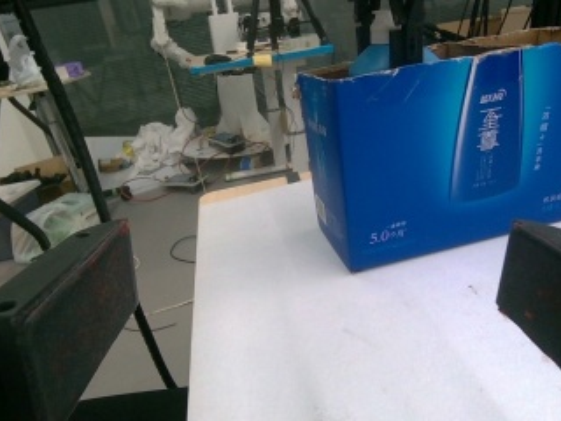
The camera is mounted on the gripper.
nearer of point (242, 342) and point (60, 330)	point (60, 330)
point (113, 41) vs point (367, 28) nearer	point (367, 28)
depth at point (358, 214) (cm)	33
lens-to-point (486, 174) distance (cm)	34
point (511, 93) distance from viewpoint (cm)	31
